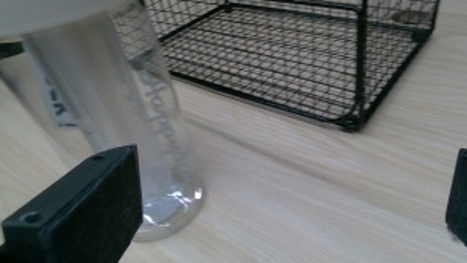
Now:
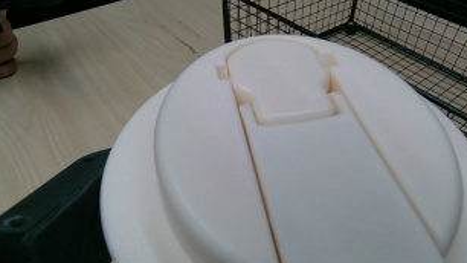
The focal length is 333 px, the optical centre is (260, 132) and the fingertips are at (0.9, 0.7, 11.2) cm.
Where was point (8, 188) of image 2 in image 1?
out of view
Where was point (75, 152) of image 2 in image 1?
out of view
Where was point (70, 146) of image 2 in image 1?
out of view
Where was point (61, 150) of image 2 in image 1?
out of view
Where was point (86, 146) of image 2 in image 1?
[2, 133]
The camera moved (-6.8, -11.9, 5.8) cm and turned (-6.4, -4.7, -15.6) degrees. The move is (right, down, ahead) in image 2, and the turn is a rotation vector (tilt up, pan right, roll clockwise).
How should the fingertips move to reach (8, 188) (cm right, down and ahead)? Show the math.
Same point in image 1: out of view, so can't triangulate
Depth: about 26.6 cm
Right of the camera: about -20.4 cm
Down from the camera: about 4.5 cm
From the fingertips = (right, down, depth) - fingertips = (-20.4, 4.5, 26.6) - (0.9, 0.7, 11.2) = (-21.3, 3.8, 15.4) cm
Would the fingertips close on that exact spot? no
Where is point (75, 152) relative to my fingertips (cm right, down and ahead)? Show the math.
Same point in image 1: out of view, so can't triangulate
Depth: about 29.4 cm
Right of the camera: about -16.5 cm
Down from the camera: about 1.7 cm
From the fingertips = (right, down, depth) - fingertips = (-16.5, 1.7, 29.4) - (0.9, 0.7, 11.2) = (-17.4, 1.0, 18.2) cm
Would the fingertips close on that exact spot? no
